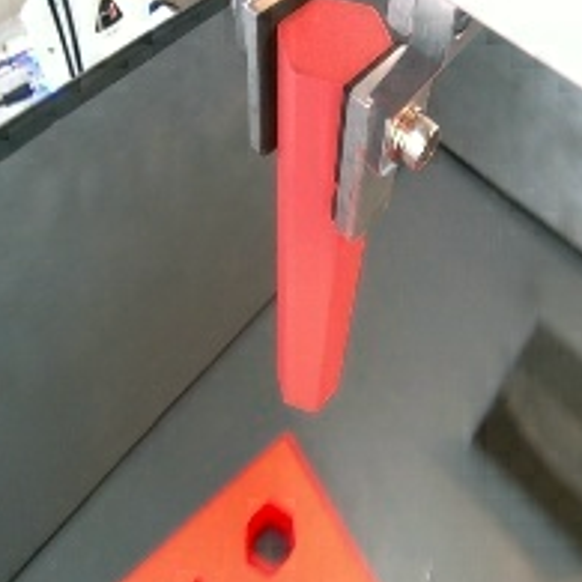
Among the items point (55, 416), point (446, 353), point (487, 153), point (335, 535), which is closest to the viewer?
point (335, 535)

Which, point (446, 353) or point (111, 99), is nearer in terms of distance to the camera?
point (111, 99)

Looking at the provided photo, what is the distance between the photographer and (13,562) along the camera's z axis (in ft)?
1.22

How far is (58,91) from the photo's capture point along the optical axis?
0.41 meters

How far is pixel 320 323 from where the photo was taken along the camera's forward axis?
18.3cm

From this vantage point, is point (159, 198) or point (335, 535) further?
point (159, 198)

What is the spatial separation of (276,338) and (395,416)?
12.8 centimetres

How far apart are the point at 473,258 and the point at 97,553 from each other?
431 mm

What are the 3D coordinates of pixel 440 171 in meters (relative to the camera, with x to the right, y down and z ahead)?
(0.187, -0.112, 0.581)

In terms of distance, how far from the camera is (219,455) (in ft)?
1.39

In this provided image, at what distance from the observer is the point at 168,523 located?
0.40 meters

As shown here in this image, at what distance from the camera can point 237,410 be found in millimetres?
441

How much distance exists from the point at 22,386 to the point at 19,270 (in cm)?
6.9

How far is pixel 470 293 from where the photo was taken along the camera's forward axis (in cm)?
50.2

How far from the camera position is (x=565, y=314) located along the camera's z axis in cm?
49.2

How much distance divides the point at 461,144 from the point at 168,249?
378 millimetres

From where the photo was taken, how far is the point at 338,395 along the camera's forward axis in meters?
0.45

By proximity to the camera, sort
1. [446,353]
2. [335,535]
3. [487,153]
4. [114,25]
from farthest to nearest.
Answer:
1. [487,153]
2. [114,25]
3. [446,353]
4. [335,535]

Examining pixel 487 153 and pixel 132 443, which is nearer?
pixel 132 443

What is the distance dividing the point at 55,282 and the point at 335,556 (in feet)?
0.88

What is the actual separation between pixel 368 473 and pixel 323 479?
4.0 centimetres

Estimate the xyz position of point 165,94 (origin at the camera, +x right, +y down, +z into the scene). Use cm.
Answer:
(-11.3, -13.3, 41.3)

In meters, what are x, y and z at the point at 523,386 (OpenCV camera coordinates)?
(0.222, 0.068, 0.448)
